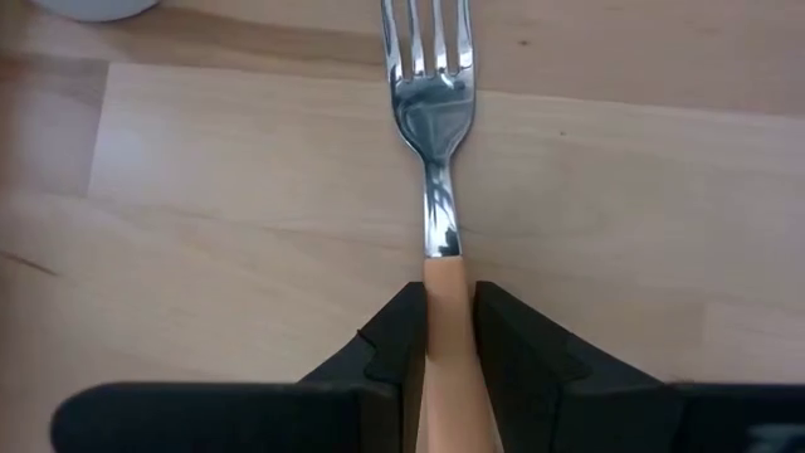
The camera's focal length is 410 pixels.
Distance, please: fingertips to the fork at x=428, y=78. Roughly is fine. Don't use digits.
sixty-two millimetres

